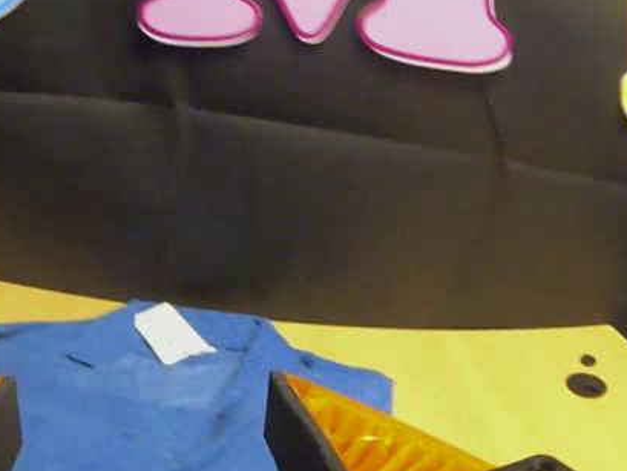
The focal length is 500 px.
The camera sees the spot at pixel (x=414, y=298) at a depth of 561 mm.
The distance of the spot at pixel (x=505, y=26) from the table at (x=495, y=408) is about 397 mm.
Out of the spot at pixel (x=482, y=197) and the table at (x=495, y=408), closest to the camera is the table at (x=495, y=408).
